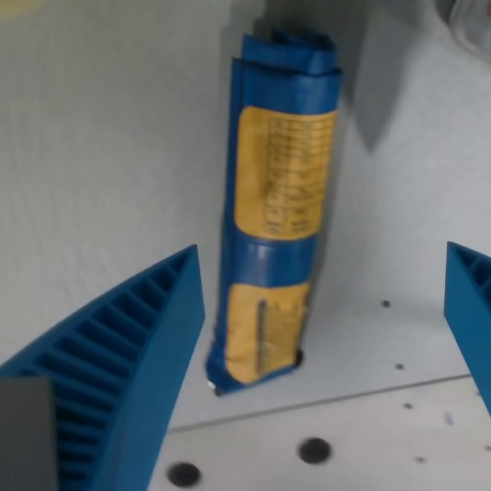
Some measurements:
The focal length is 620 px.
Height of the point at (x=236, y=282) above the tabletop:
1.1 inches
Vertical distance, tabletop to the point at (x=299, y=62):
1.2 inches
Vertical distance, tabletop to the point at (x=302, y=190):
1.2 inches
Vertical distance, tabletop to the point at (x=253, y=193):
1.1 inches
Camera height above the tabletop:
9.6 inches
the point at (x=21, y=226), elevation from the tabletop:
0.0 inches
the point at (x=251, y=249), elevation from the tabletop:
1.2 inches
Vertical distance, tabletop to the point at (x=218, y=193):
0.0 inches
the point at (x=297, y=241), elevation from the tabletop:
1.2 inches
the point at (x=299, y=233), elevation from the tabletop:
1.1 inches
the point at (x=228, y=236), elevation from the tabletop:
0.8 inches
